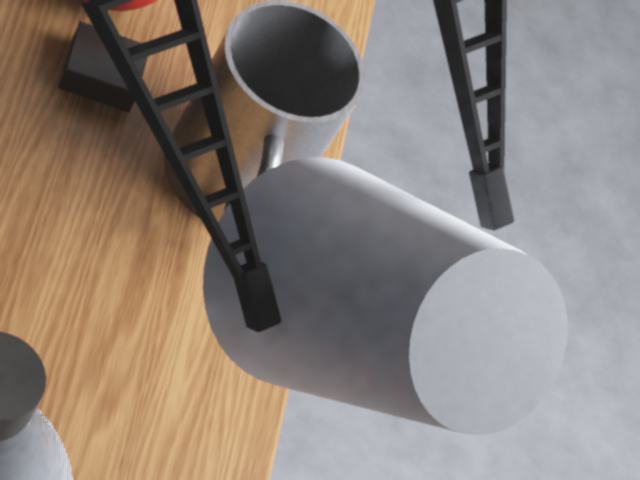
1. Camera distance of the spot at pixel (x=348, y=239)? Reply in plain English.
About 60.9 cm from the camera.
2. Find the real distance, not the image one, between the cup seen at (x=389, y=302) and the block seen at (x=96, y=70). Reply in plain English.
It comes to 48.1 cm.
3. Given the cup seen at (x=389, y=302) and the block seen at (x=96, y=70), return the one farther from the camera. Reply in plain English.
That's the block.
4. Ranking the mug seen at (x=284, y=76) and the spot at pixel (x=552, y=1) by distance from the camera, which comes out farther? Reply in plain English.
the spot at pixel (x=552, y=1)
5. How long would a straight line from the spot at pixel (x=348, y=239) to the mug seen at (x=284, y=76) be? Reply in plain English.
Roughly 43.0 cm in a straight line.
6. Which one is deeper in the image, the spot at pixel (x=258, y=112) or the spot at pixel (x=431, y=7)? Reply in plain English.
The spot at pixel (x=431, y=7) is further away.
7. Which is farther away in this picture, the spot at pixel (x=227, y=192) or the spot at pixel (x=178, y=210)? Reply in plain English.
The spot at pixel (x=178, y=210) is the farther one.
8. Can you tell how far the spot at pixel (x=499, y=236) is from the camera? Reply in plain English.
Maybe 207.4 cm.
